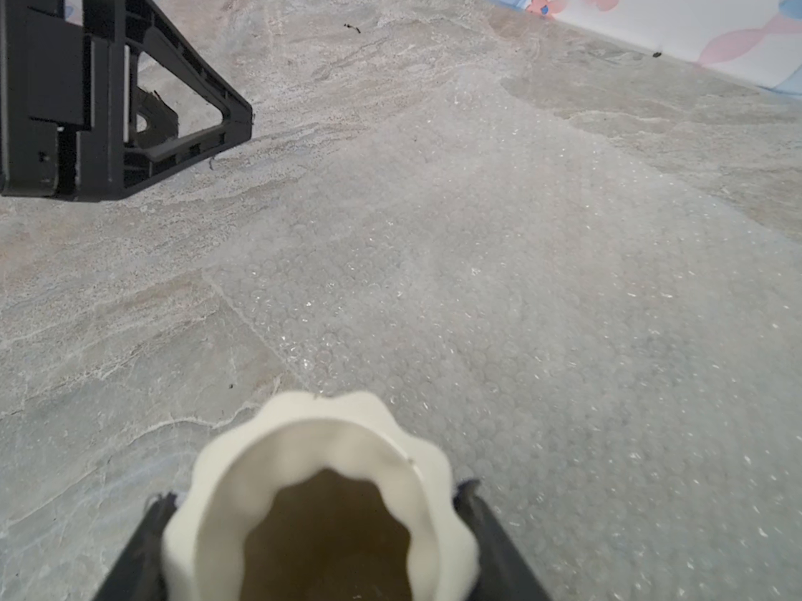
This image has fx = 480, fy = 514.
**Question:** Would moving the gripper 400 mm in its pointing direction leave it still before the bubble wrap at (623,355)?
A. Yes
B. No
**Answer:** B

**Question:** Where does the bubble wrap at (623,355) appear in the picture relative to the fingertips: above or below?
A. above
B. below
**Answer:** A

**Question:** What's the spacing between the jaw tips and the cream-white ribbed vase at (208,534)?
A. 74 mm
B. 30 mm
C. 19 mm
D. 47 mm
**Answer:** B

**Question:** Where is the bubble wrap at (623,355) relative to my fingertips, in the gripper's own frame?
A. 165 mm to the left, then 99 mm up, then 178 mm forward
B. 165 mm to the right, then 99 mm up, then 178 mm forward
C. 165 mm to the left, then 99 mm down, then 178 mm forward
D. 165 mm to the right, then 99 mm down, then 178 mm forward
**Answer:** D

